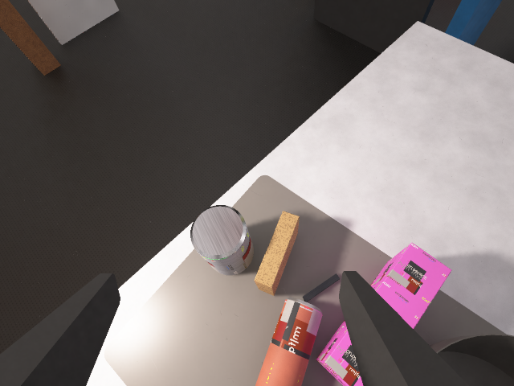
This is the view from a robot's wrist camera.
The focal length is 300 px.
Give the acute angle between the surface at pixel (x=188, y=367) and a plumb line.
90°.
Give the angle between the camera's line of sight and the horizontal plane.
63°.
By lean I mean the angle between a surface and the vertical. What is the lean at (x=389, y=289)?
90°.
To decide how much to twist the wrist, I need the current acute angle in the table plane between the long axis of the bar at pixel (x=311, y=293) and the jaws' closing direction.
31°.
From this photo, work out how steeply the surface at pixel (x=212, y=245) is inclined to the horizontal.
0°.
